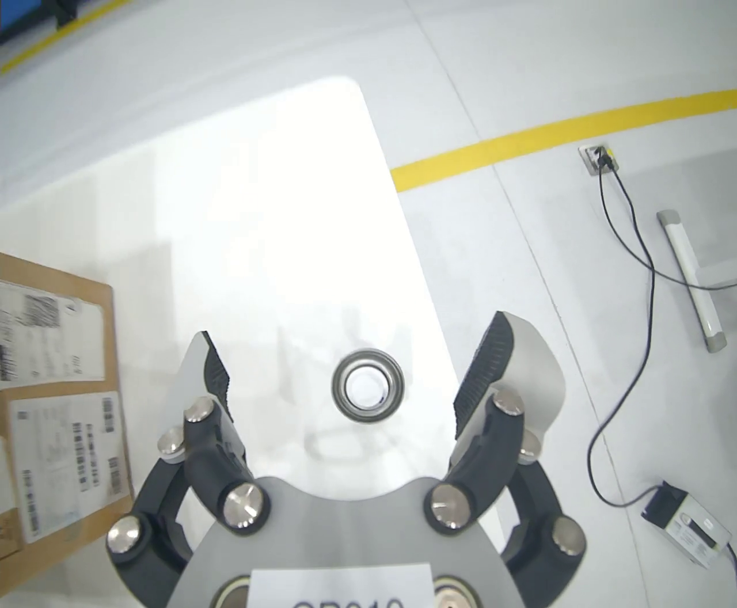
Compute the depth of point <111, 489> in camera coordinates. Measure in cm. about 23.9 cm
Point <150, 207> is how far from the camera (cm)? about 28.9 cm
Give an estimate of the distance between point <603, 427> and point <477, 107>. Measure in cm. about 111.8 cm
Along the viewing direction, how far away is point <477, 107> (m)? about 0.998 m
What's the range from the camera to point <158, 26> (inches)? about 46.6 in
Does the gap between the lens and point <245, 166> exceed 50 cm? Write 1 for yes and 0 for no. 0
